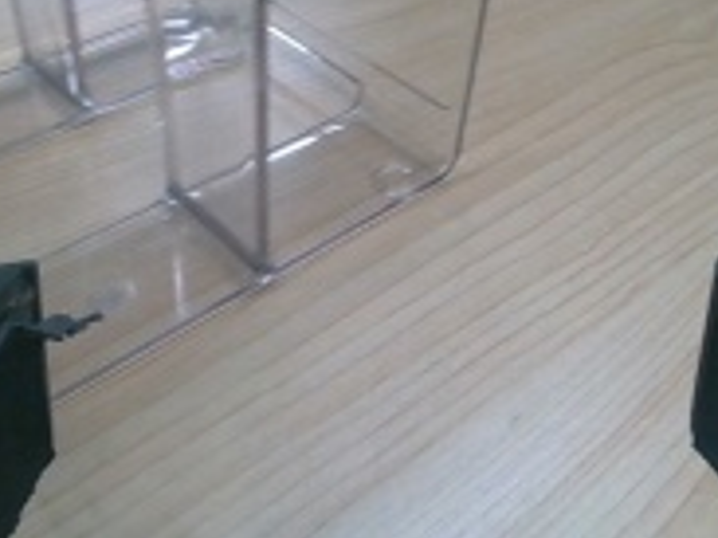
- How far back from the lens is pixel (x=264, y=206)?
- 22.2 centimetres
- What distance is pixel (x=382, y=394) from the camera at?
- 21.8 centimetres
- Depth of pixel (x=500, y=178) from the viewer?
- 28.4 centimetres
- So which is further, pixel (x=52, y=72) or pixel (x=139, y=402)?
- pixel (x=52, y=72)
